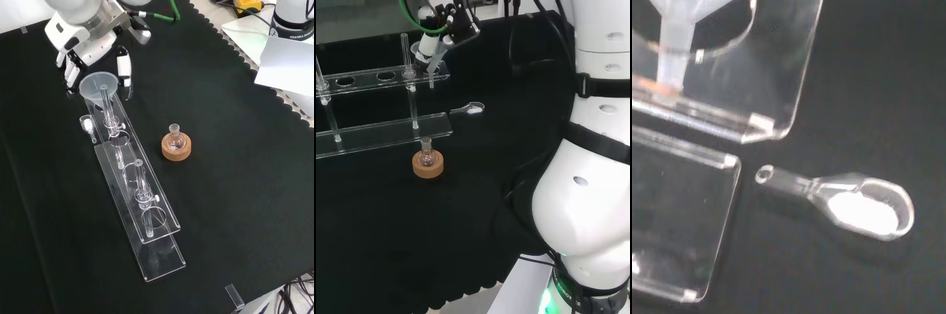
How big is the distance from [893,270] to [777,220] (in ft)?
0.271

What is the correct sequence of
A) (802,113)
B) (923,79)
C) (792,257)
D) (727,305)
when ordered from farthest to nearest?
(923,79), (802,113), (792,257), (727,305)

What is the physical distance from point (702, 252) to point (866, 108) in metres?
0.166

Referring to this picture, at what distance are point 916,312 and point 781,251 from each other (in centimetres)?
9.3

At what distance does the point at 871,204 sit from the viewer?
35.6 cm

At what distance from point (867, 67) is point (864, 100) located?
0.031m

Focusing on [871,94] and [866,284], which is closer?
[866,284]

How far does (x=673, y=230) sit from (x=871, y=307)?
0.132 meters

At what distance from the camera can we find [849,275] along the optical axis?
34.0cm

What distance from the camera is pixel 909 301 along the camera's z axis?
34.4 centimetres

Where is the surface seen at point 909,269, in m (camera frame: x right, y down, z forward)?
(0.078, 0.074, 0.353)

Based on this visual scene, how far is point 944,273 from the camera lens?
0.359 metres

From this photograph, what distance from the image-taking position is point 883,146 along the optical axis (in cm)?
39.0

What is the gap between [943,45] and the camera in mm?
450

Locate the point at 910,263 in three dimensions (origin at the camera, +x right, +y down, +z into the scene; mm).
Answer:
(79, 70, 355)

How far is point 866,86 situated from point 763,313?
19.0 centimetres

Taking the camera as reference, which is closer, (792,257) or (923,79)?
(792,257)

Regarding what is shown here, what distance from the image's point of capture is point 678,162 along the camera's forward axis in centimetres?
34.0

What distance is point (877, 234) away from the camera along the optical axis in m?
0.354

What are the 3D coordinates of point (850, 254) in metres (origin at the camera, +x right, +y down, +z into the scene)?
(0.040, 0.063, 0.346)

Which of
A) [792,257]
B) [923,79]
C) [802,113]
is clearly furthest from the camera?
[923,79]

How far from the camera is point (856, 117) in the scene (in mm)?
395

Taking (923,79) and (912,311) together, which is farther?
(923,79)
